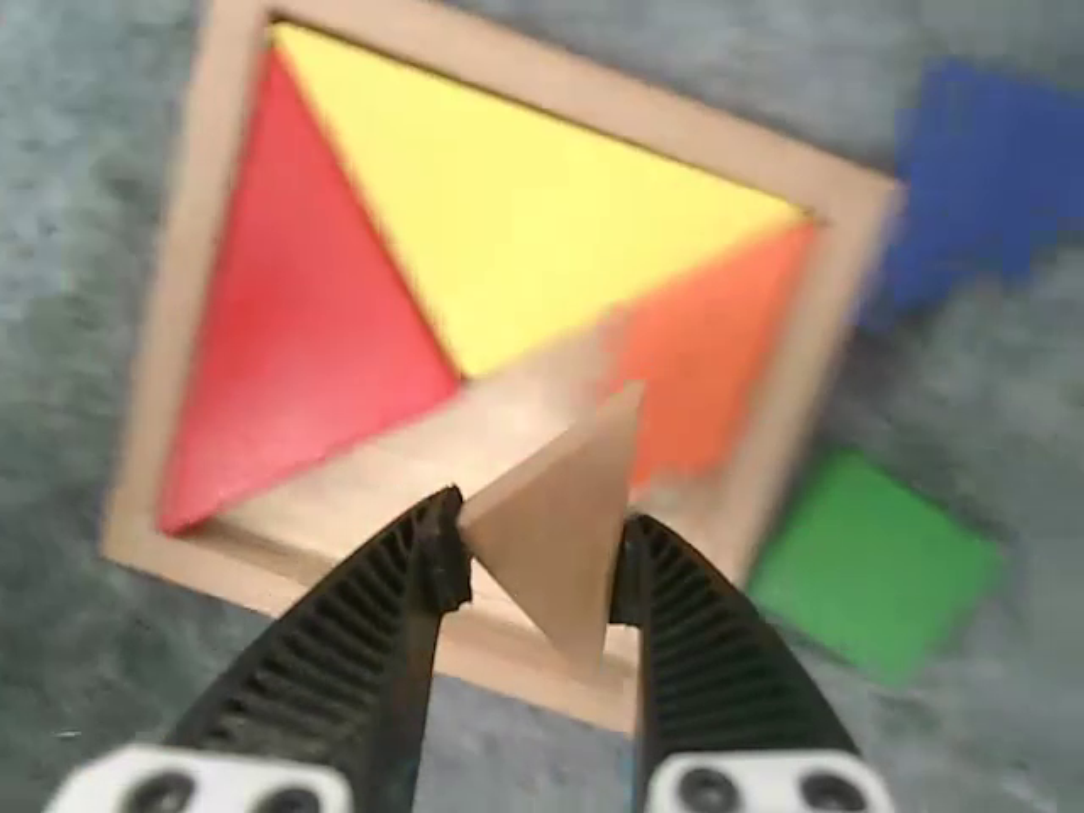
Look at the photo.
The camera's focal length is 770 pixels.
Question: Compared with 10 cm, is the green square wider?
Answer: No

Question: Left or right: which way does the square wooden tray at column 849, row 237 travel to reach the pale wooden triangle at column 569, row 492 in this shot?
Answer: Left

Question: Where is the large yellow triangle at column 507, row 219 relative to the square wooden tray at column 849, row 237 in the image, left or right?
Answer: Left

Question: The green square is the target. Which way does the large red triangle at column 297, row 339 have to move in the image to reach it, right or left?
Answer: Right

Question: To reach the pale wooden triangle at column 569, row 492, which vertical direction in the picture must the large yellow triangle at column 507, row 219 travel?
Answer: Down

